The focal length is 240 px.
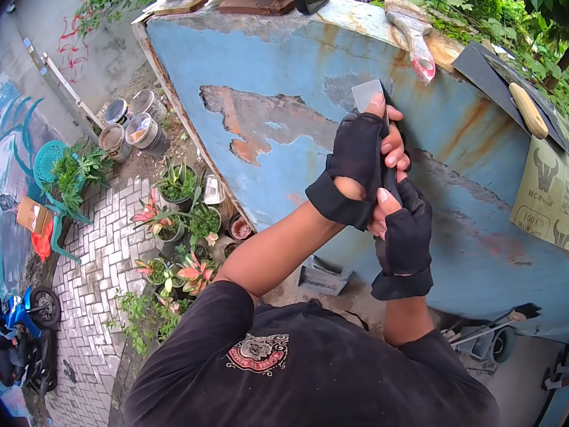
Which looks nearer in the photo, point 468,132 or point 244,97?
point 468,132

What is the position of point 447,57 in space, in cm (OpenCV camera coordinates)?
(18.2, -17.9, 17.6)

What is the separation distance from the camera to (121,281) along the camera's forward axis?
1.68 m

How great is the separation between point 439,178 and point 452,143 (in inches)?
3.37

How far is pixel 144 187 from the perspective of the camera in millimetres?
2039

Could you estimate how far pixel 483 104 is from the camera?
0.571ft

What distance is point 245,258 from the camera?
349 mm

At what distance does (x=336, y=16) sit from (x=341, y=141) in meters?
0.15

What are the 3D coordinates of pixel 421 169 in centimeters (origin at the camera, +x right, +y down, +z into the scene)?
(21.9, -7.1, 33.1)

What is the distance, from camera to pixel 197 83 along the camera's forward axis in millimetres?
376

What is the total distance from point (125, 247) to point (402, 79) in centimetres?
235.8

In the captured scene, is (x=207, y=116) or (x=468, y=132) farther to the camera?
(x=207, y=116)

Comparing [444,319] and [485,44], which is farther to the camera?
[444,319]

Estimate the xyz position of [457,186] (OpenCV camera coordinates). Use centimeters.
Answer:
(29.0, -4.5, 31.8)

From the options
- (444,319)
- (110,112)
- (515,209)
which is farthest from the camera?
(110,112)

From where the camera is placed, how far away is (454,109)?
0.21 meters

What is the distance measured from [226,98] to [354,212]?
32.0cm

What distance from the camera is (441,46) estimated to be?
0.18 meters

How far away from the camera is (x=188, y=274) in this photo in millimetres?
1385

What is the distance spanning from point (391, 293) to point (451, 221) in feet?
0.87

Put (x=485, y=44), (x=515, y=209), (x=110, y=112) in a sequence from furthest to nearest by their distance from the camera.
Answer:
(x=110, y=112), (x=485, y=44), (x=515, y=209)

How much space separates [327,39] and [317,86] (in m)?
0.08

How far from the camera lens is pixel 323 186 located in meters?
0.27
